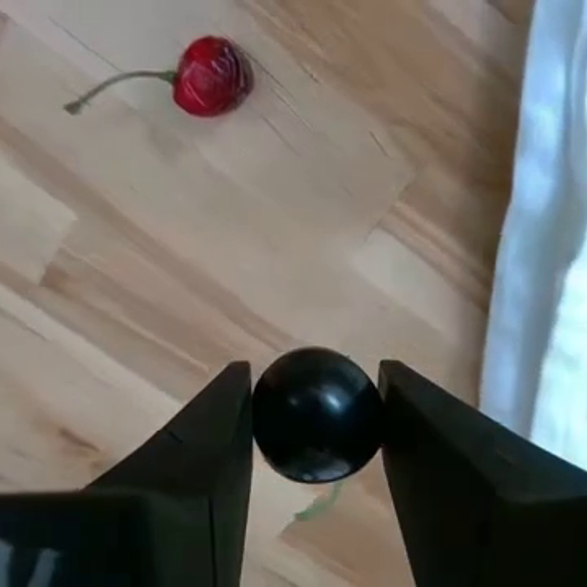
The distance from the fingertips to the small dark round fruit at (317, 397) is 1.8 centimetres.
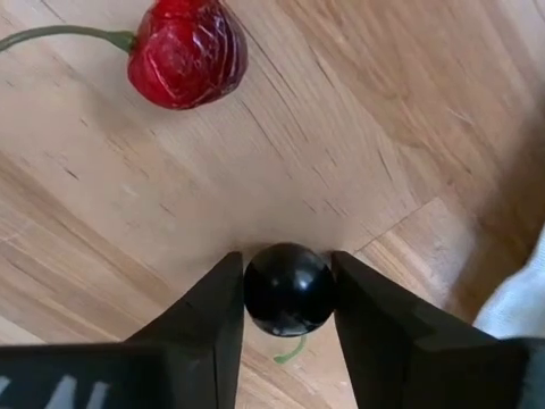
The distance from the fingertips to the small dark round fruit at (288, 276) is 1.6 centimetres.
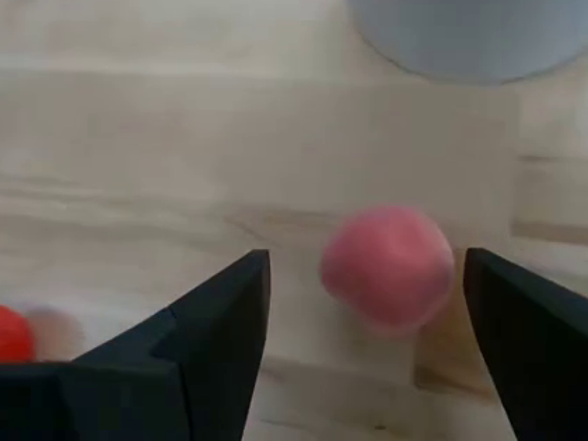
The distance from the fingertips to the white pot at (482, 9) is 6.9 centimetres.
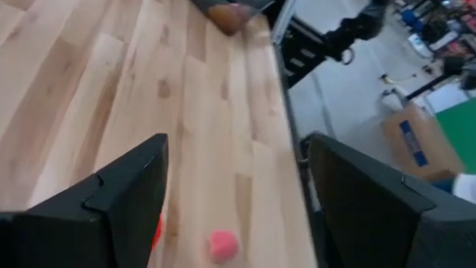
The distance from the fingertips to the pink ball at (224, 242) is 28.5 centimetres.
